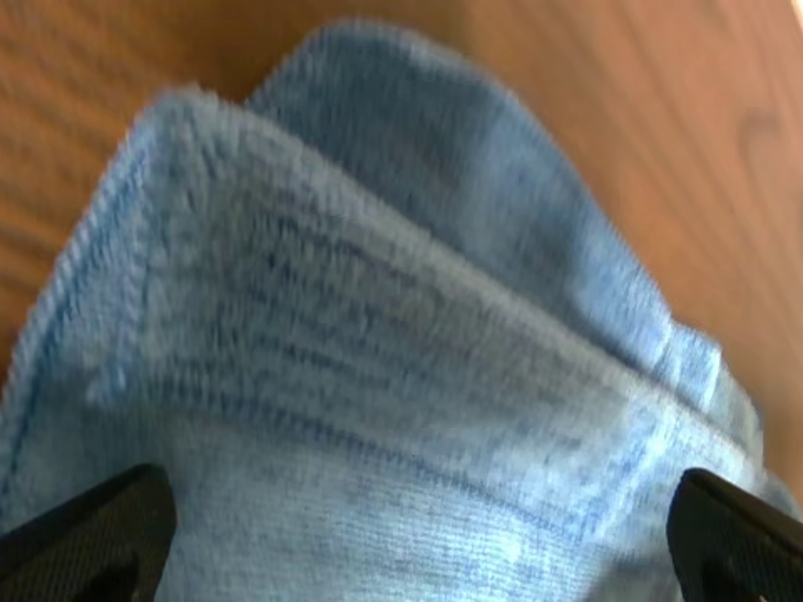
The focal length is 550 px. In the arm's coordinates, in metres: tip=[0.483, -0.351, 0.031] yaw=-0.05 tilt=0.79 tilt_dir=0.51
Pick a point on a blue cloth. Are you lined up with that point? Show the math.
Blue cloth: pixel (350, 326)
Where the gripper would land if lowered vertically: (332, 454)
Error right in the image ≈ 0.002 m
Error up in the image ≈ 0.028 m
Image right, in the arm's axes = (cos(yaw), sin(yaw)) = (cos(-0.05), sin(-0.05)) = (0.999, -0.050)
Image up, in the arm's axes = (-sin(yaw), cos(yaw)) = (0.050, 0.999)
Move = error right × image right + error up × image up = 0.002 × (0.999, -0.050) + 0.028 × (0.050, 0.999) = (0.003, 0.028) m
Target = tip + move = (0.483, -0.351) + (0.003, 0.028) = (0.486, -0.323) m
Distance to move = √(0.003² + 0.028²) = 0.028 m
Lined up (within 0.02 m)? 0.028 ≥ 0.02, so no
